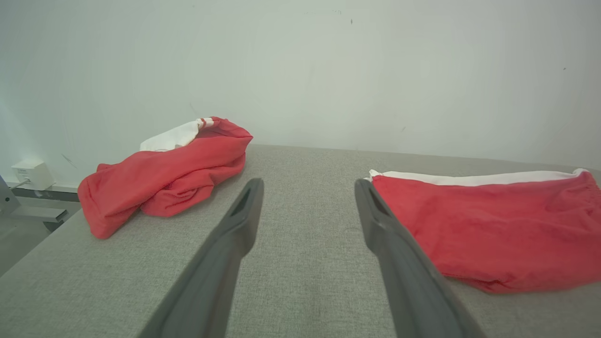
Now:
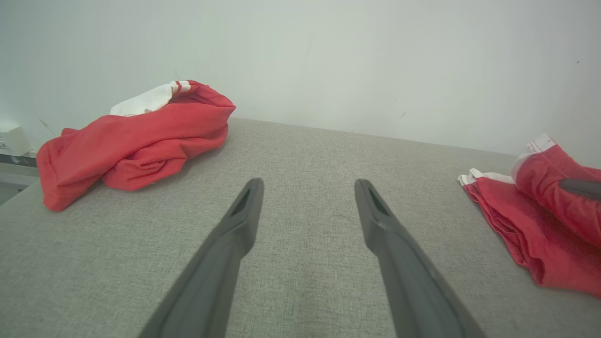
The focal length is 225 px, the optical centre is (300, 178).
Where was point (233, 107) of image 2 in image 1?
[250, 137]
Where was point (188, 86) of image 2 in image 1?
[211, 122]
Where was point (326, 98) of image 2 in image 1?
[329, 120]
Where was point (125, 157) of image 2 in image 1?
[162, 187]
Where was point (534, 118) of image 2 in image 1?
[529, 124]
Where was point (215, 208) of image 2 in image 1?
hidden
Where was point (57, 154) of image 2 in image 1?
[96, 188]
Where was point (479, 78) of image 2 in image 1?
[471, 91]
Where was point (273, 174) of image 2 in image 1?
[290, 195]
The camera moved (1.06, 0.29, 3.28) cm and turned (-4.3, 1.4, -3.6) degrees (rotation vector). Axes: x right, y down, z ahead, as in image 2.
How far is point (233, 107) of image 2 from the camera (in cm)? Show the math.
In image 1: (250, 137)
Lens distortion: small
Corrected for the turn = (250, 137) rotated by (4.3, -1.4, 3.6) degrees = (247, 116)
Parallax in x = 247 - 233 = 14 px
Pixels from centre = 247 - 300 = -53 px
Depth = (focal length · move right - pixels from centre · move ahead) / parallax = (225 · 1.06 - (-53) · 3.28) / 14 = (238.5 - (-173.84)) / 14 = 412.34 / 14 = 29.5 cm
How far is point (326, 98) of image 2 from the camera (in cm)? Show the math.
In image 1: (329, 120)
Lens distortion: small
Corrected for the turn = (329, 120) rotated by (4.3, -1.4, 3.6) degrees = (328, 104)
Parallax in y = 104 - 98 = 6 px, too small to triangulate
Depth by eye ≈ 56.9 cm
